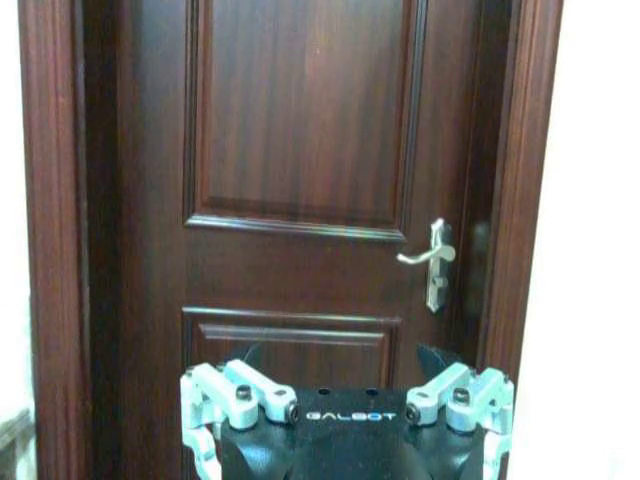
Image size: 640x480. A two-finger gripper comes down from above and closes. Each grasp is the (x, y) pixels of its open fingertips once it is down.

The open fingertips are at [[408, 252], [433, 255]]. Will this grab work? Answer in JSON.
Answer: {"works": false, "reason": "too_narrow"}

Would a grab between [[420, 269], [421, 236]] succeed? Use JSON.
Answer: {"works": true}

